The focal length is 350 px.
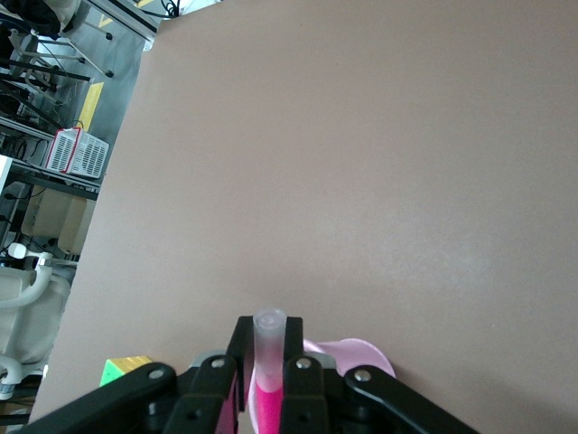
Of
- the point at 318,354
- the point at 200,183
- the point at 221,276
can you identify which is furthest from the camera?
the point at 200,183

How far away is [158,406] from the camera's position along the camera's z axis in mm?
106

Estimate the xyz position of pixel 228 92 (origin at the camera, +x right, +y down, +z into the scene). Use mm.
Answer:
(-100, -205, 558)

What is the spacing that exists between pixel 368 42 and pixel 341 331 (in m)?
0.329

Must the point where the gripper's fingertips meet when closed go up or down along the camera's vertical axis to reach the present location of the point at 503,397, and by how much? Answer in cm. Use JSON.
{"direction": "down", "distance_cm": 6.9}

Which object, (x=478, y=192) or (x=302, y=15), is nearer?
(x=478, y=192)

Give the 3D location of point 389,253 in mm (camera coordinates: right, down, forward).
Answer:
(94, 32, 337)

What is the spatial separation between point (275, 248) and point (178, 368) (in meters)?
0.227

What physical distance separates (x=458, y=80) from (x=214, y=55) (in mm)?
434

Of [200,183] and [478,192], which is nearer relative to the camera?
[478,192]

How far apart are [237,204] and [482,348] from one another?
33.2 centimetres

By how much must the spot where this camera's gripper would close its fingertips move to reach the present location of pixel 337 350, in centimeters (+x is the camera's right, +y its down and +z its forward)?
(4.8, 4.4, 12.2)

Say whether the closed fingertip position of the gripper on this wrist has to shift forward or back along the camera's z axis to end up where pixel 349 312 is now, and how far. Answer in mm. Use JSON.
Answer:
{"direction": "forward", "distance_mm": 185}

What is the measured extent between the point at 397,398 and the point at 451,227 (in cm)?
24.0

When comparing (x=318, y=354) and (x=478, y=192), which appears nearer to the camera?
(x=318, y=354)

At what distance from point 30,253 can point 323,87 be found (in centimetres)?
160.0

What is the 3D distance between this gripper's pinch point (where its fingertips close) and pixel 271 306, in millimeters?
249

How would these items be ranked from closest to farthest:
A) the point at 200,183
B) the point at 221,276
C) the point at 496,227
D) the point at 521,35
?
the point at 496,227, the point at 521,35, the point at 221,276, the point at 200,183

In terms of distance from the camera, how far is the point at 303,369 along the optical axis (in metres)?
0.116

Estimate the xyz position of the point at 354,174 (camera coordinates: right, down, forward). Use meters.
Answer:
(0.068, -0.050, 0.381)

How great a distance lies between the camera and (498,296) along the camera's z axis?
0.899ft

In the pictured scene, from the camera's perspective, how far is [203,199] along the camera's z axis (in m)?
0.535

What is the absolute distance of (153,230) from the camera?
0.602m

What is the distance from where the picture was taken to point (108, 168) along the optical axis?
30.39 inches

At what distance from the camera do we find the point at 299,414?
0.284 ft

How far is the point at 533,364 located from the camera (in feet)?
0.826

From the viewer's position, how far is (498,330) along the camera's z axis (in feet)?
0.884
